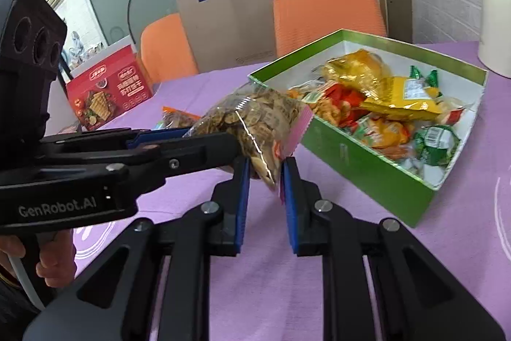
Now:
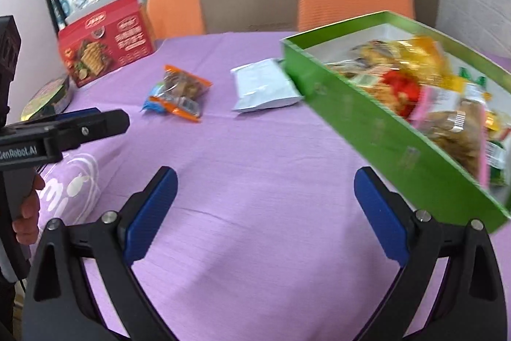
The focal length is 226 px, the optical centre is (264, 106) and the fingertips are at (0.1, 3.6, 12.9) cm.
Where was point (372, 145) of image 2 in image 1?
[319, 148]
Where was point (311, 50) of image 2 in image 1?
[276, 79]
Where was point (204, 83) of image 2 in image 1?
[195, 118]
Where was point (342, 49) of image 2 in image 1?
[304, 72]
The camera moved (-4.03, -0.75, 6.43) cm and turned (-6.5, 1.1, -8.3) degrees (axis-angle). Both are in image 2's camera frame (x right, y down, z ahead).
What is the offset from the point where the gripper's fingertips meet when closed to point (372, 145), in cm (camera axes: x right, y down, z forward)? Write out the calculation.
Match in image 1: (319, 148)
Lens distortion: too large to triangulate
Depth by eye: about 17.1 cm
Right of the camera: about 9.0 cm
Down from the camera: about 3.3 cm
Offset = (right, down, depth) - fingertips = (9.0, 3.3, 17.1) - (0.1, 3.6, 12.9) = (8.9, -0.3, 4.2) cm
Between the fingers? no
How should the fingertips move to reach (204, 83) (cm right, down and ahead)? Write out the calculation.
Match in image 1: (195, 118)
Lens distortion: too large to triangulate
Depth by eye: about 29.9 cm
Right of the camera: about -8.1 cm
Down from the camera: about -3.1 cm
Offset = (right, down, depth) - fingertips = (-8.1, -3.1, 29.9) - (0.1, 3.6, 12.9) = (-8.2, -6.7, 17.0) cm
Between the fingers? no
